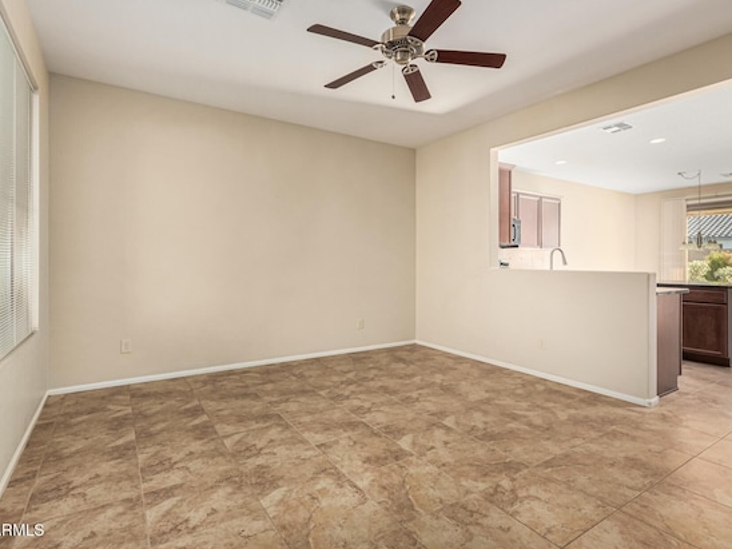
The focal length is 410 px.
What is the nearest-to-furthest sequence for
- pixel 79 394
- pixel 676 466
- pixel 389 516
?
pixel 389 516, pixel 676 466, pixel 79 394

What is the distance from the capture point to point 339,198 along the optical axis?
5.17 metres

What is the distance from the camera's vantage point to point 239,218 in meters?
4.48

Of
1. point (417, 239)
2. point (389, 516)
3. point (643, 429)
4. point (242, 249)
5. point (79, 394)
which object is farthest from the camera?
point (417, 239)

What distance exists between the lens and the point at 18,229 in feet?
8.85

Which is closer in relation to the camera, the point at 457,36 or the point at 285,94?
the point at 457,36

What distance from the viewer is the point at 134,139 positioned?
3.95 m

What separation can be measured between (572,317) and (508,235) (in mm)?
1432

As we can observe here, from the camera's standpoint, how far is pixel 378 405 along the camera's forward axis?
3347mm

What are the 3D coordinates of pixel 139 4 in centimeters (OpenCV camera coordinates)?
(-145, -173, 265)

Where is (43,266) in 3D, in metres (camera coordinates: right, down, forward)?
(-2.59, -0.07, 3.38)

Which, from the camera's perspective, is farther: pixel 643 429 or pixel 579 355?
pixel 579 355

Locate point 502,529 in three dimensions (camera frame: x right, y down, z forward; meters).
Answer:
(0.60, 1.12, 1.79)

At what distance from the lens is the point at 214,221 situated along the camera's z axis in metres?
4.33

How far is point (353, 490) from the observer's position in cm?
211

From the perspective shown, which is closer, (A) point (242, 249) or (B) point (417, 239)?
(A) point (242, 249)

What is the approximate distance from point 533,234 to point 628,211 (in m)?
3.49

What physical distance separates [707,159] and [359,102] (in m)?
5.33

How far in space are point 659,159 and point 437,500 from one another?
6.25m

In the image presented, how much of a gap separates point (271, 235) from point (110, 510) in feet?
10.3

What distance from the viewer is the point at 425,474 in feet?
7.39

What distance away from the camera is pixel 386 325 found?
5.57m

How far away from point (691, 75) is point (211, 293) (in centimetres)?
457
